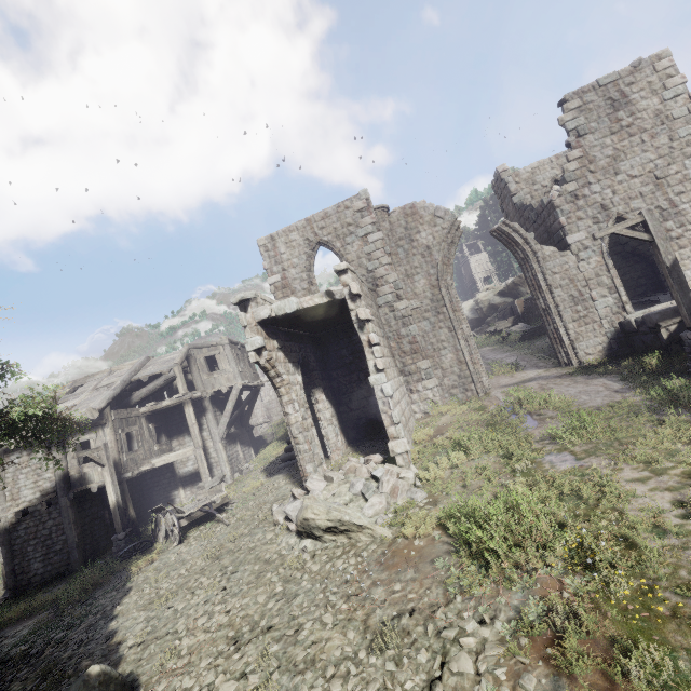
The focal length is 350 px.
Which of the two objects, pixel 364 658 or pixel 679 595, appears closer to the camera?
pixel 679 595

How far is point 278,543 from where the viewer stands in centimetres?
857

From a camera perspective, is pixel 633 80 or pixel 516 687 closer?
pixel 516 687

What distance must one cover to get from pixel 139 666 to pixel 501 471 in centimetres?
795

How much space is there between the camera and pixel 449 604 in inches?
192

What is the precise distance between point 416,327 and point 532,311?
2113cm

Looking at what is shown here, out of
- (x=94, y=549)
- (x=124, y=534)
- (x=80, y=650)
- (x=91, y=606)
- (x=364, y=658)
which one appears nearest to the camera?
(x=364, y=658)

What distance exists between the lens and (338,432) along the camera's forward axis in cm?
1483

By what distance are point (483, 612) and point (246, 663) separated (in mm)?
3546

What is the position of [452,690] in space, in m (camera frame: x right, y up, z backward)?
(1.16, -3.73, -3.74)

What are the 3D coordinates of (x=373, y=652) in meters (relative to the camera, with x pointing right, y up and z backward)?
(0.36, -4.02, -4.52)

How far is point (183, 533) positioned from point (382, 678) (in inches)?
439

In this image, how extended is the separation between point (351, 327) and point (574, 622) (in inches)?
511

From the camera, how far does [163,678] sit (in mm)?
5473

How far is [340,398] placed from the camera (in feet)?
52.8

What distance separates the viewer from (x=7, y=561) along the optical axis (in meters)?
14.3

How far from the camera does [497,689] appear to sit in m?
3.60

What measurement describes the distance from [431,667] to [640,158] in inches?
734

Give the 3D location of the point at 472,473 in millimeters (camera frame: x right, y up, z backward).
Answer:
(3101, -3127, -8445)

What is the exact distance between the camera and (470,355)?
49.3 ft

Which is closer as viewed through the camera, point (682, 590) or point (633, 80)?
point (682, 590)

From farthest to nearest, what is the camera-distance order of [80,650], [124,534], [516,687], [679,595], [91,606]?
[124,534], [91,606], [80,650], [679,595], [516,687]

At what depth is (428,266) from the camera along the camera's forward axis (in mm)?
15766
